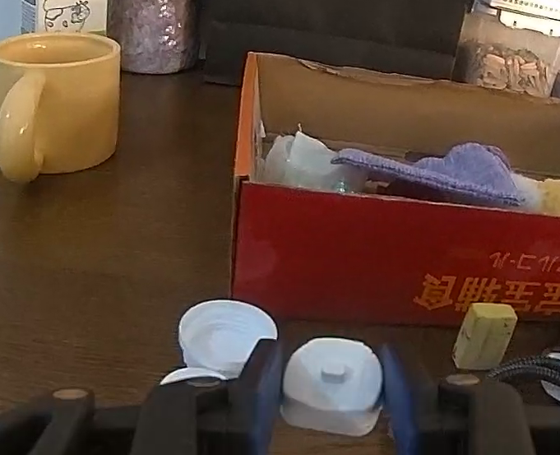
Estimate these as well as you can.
| the white flip-top cap seen at (329, 387) camera distance | 12.6 cm |
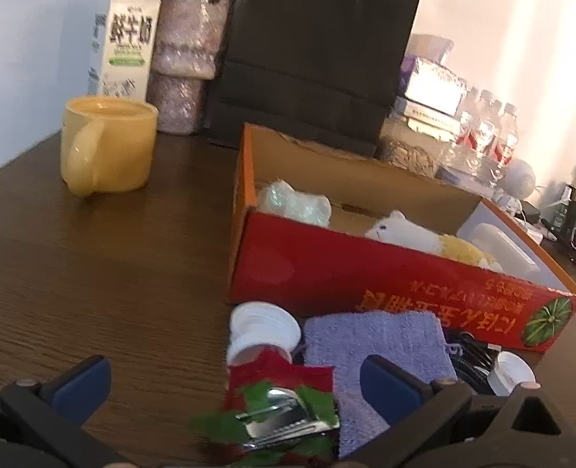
| the red-green foil clutter seen at (276, 411) camera distance | 14.9 cm |
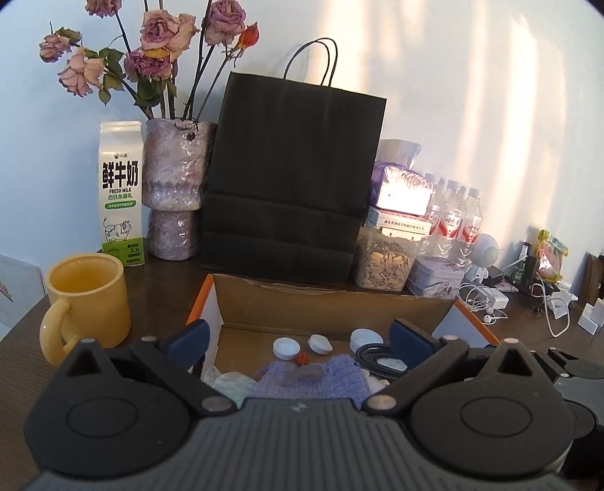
| the surface at (338, 300) camera distance | 33.0 cm |
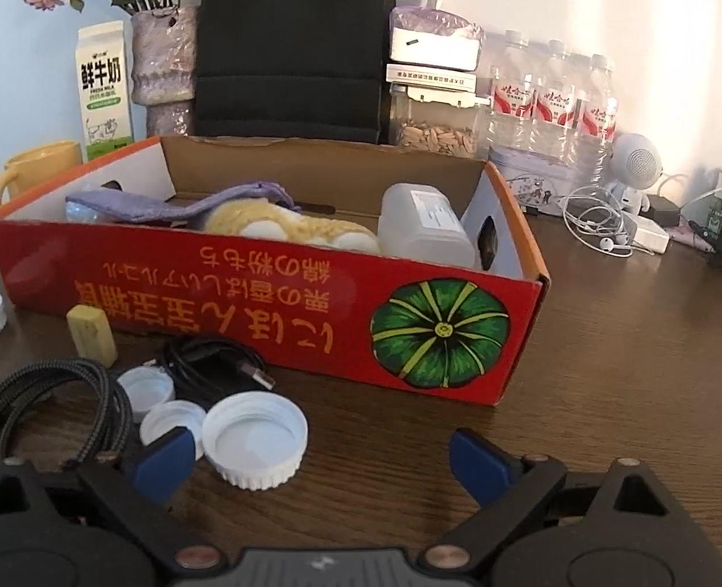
| the red cardboard box seen at (265, 308) camera distance | 18.9 cm |
